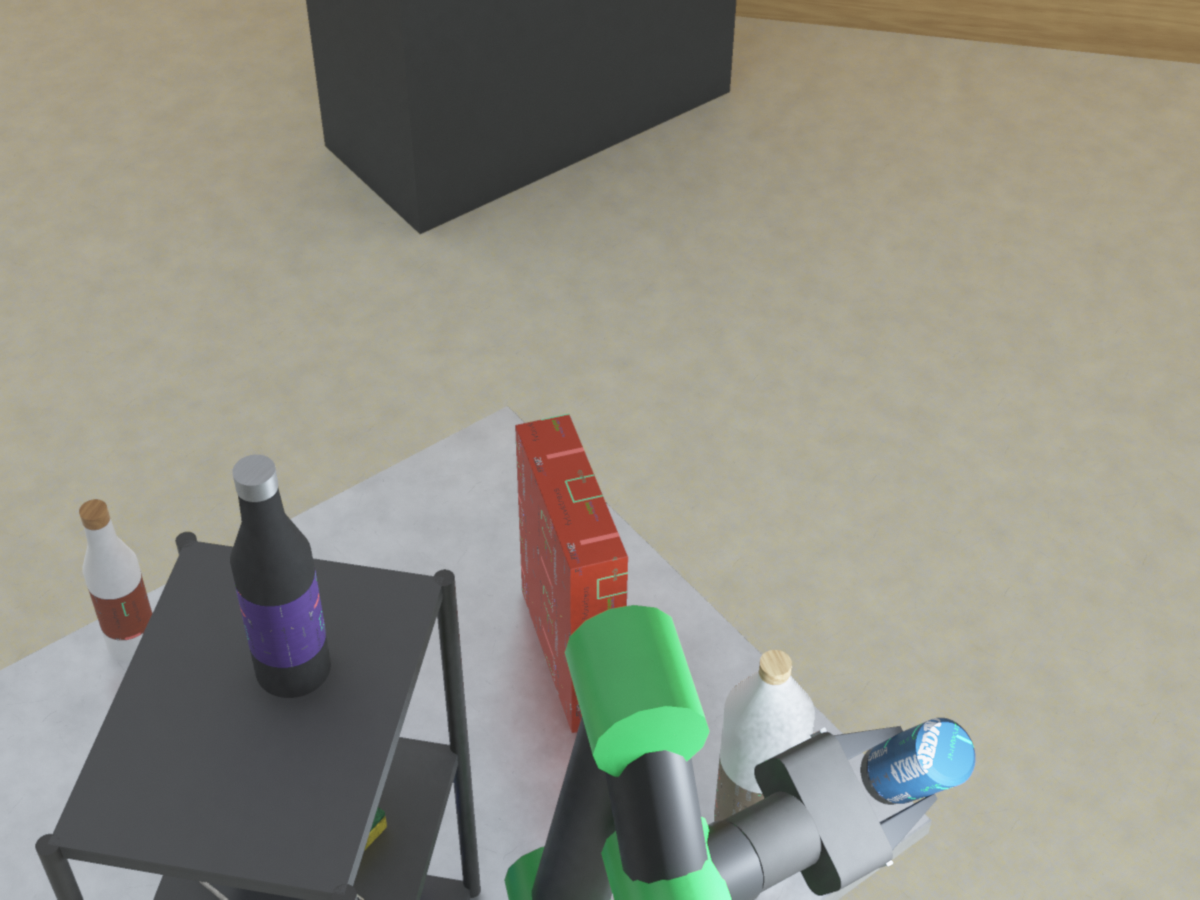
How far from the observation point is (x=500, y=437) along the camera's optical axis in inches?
90.58

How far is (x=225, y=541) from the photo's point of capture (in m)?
3.118

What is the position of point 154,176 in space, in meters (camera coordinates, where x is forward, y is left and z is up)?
(3.831, 0.963, 0.591)

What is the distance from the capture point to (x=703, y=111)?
13.145ft

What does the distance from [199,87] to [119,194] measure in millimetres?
408

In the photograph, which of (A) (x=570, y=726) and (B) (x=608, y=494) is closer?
(A) (x=570, y=726)

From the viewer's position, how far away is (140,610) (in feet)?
6.573

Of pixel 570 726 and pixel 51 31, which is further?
pixel 51 31

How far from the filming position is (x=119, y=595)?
1965mm

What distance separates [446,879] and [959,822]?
3.785 ft

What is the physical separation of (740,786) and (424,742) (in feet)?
1.063

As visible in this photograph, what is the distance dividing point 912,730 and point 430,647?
670 mm

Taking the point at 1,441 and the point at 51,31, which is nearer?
the point at 1,441

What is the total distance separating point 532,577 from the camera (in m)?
2.021

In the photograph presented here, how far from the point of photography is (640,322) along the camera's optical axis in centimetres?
351.8

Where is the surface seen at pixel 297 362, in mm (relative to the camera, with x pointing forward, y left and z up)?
(3433, 586, 169)

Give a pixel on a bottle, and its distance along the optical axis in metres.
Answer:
[113, 583], 1.949 metres

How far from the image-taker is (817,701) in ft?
9.482
